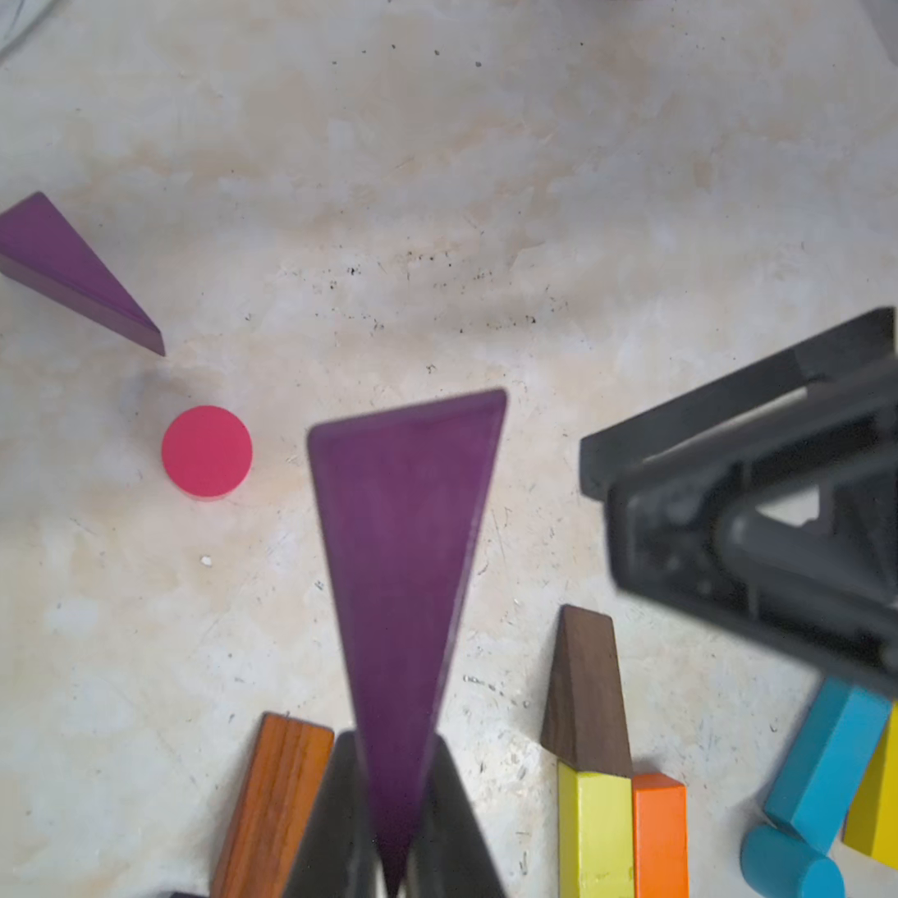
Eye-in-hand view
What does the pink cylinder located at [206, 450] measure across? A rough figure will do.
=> 3 cm.
